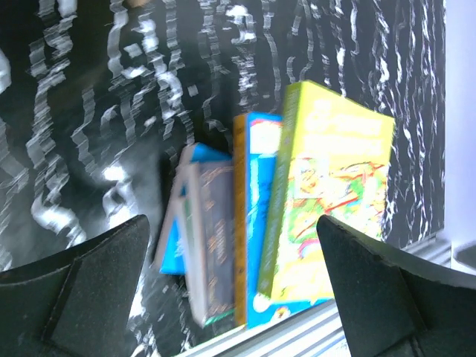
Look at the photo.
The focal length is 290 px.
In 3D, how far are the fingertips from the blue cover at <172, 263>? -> My estimate: 16.4 centimeters.
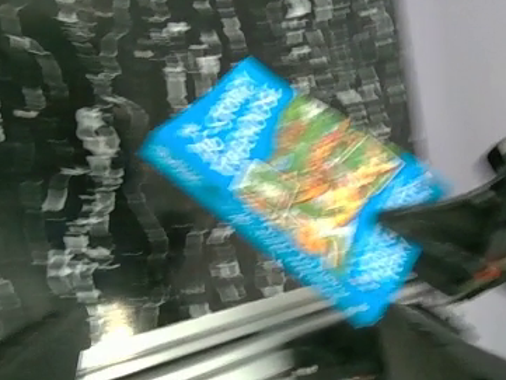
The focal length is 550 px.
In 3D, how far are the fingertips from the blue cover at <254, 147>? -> My estimate: 26.4 centimeters.
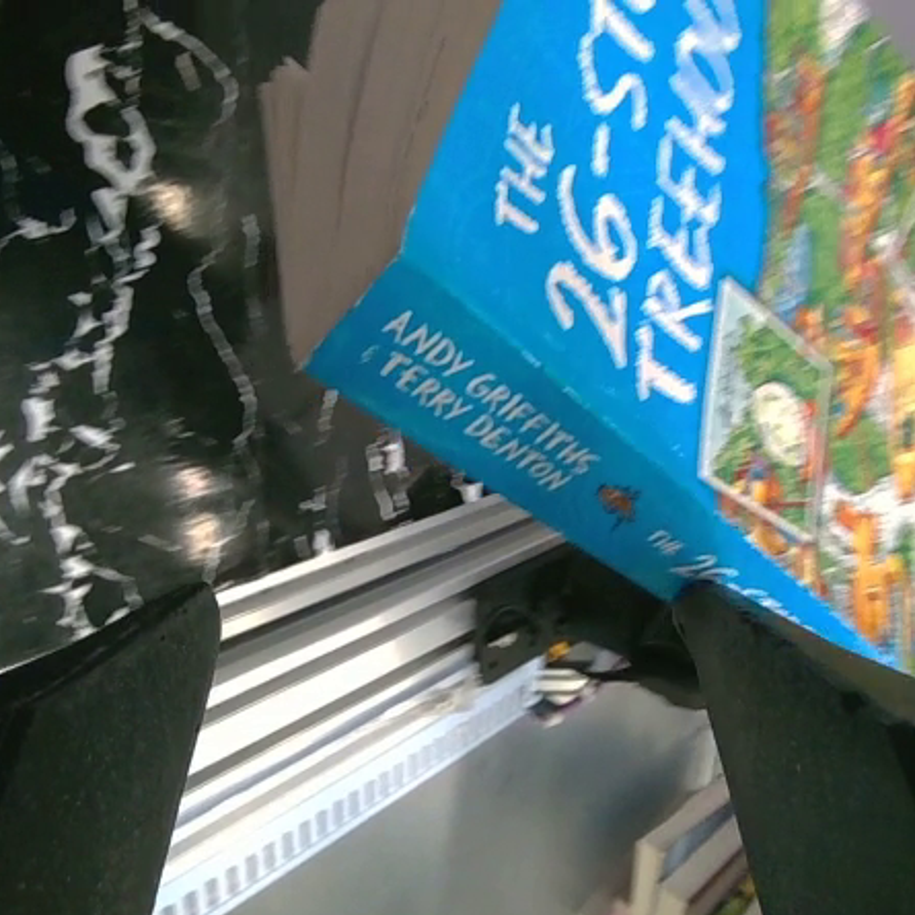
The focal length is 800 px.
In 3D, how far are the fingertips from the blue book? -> My estimate: 7.0 centimeters.
